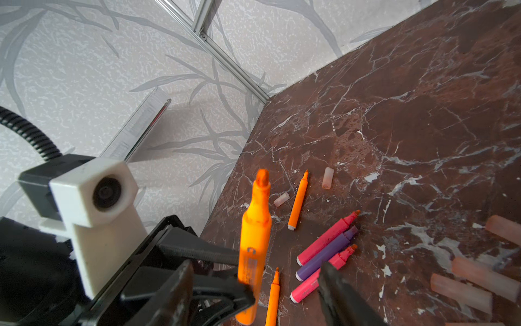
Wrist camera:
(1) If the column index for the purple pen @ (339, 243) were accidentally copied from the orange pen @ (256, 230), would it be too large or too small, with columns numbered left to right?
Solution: too small
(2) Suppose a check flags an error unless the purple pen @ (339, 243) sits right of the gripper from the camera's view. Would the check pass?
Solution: yes
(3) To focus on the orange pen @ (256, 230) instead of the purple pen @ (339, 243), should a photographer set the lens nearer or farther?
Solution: nearer
